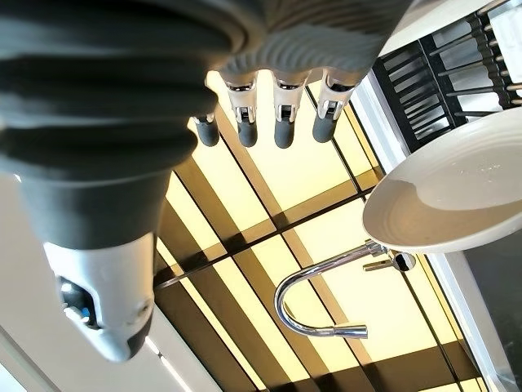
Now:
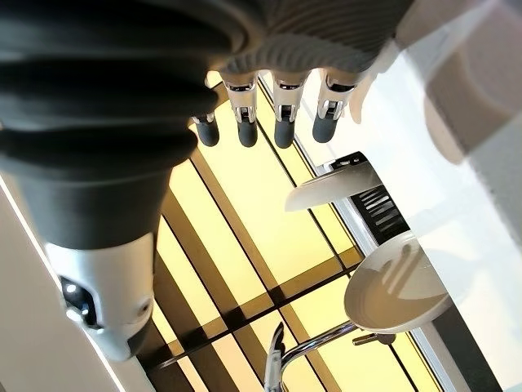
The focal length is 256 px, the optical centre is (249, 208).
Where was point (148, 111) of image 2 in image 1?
on the gripper
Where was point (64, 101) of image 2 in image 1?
on the gripper
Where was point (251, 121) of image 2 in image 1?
on the gripper
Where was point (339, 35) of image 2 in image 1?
on the gripper
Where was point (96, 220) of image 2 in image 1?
on the gripper
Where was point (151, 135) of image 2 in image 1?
on the gripper
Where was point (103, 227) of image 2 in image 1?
on the gripper
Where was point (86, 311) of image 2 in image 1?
on the gripper
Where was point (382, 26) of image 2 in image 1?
on the gripper
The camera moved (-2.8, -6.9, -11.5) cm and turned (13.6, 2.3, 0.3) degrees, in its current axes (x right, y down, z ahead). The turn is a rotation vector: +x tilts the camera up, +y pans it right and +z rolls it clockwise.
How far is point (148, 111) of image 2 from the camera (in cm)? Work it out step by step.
Same point in image 1: it moves with the camera, so can't triangulate
Depth by eye ≈ 5.3 cm
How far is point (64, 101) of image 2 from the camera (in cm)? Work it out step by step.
Same point in image 1: it moves with the camera, so can't triangulate
Depth by eye ≈ 4.5 cm
